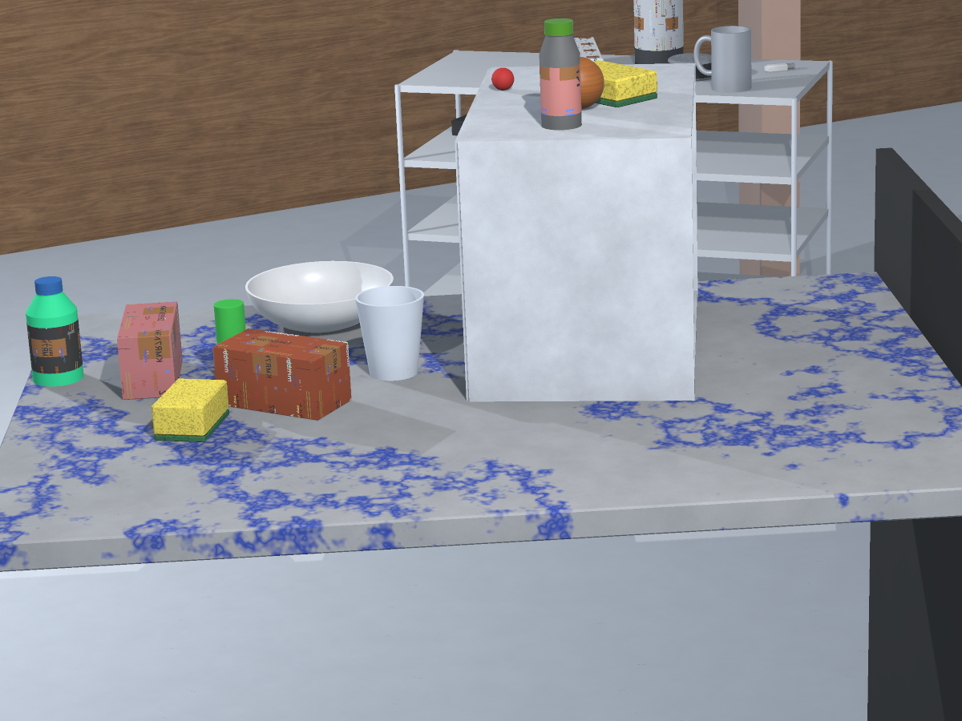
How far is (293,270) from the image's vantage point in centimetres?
282.2

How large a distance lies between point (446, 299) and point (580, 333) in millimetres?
419

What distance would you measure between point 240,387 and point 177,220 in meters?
3.533

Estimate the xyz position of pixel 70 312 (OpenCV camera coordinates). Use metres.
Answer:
(-0.455, -0.054, 2.572)

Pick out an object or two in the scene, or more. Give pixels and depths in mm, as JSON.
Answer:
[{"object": "box", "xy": [149, 349], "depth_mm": 2515}, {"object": "bottle", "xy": [559, 77], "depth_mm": 2404}]

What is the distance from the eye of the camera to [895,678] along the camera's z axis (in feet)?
9.482

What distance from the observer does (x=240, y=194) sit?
236.56 inches

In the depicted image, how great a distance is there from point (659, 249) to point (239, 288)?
310.1cm

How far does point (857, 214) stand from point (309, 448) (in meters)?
3.646

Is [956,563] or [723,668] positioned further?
[723,668]

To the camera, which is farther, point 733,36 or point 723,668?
point 733,36

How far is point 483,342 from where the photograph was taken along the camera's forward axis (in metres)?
2.458

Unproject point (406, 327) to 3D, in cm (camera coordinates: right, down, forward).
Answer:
(-8.2, -3.6, 253.2)

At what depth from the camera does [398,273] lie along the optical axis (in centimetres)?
547.9

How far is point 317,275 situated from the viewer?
282.9 centimetres

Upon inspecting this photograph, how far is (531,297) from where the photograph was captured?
7.994 feet

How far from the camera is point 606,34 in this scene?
635.2 centimetres

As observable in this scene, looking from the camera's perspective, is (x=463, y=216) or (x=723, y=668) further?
(x=723, y=668)
